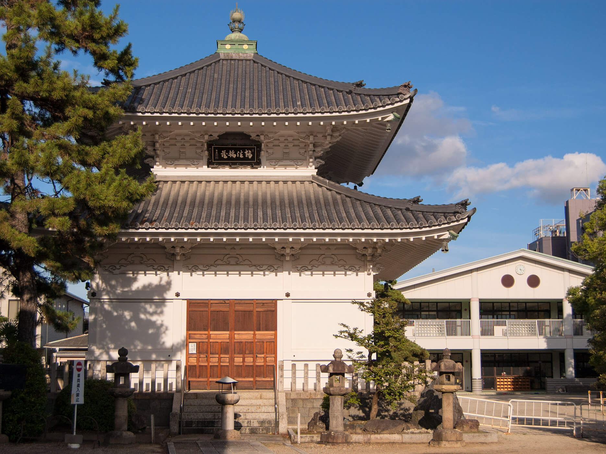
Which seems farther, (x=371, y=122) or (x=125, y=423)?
(x=371, y=122)

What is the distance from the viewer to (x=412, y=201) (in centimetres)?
1774

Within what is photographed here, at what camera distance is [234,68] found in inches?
854

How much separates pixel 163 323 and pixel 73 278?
391cm

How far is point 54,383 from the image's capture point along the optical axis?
15435 millimetres

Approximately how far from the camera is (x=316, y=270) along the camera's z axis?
17.7m

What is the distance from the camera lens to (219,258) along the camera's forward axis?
17649 mm

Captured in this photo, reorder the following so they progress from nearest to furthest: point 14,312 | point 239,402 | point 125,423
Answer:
1. point 125,423
2. point 239,402
3. point 14,312

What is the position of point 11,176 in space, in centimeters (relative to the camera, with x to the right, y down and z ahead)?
(-641, -112, 1361)

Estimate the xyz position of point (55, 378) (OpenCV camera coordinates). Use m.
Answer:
(-6.22, 3.82, 15.54)

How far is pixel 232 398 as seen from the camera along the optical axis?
546 inches

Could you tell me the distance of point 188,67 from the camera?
2130 centimetres

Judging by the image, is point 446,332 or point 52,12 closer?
point 52,12

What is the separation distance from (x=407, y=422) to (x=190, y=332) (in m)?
6.40

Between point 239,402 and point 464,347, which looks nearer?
point 239,402

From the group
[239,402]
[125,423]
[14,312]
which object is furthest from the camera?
[14,312]

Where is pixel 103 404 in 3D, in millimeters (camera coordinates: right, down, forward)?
(-4582, 4075, 14193)

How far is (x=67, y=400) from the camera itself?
14.5 meters

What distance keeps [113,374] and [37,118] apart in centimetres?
650

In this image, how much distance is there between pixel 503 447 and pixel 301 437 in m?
4.68

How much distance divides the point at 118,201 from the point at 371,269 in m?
7.53

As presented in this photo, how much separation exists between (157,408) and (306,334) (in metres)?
4.44

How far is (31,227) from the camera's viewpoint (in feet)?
48.1
